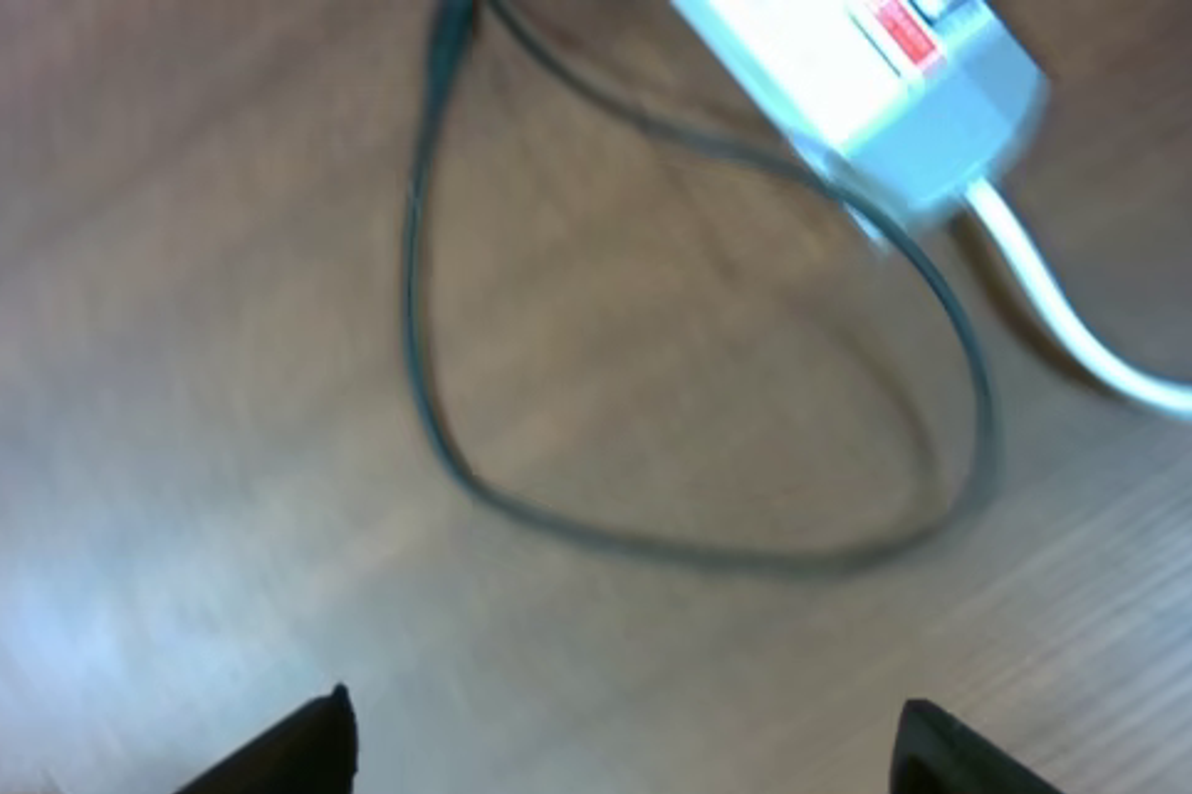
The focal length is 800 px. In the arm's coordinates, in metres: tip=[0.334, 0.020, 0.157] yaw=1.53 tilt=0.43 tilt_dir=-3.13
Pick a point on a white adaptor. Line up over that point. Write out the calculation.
White adaptor: pixel (896, 85)
Going straight down, the gripper lands at: (636, 552)
Gap right in the image ~ 0.073 m
Gap up in the image ~ 0.139 m
Image right, in the arm's axes = (cos(yaw), sin(yaw)) = (cos(1.53), sin(1.53)) = (0.041, 0.999)
Image up, in the arm's axes = (-sin(yaw), cos(yaw)) = (-0.999, 0.041)
Move = gap right * image right + gap up * image up = 0.073 * (0.041, 0.999) + 0.139 * (-0.999, 0.041) = (-0.136, 0.079) m
New position = tip + move = (0.334, 0.020) + (-0.136, 0.079) = (0.198, 0.099) m
Length of the move = sqrt((-0.136)**2 + 0.079**2) = 0.157 m
Lined up already (within 0.02 m)? 0.157 >= 0.02, so no
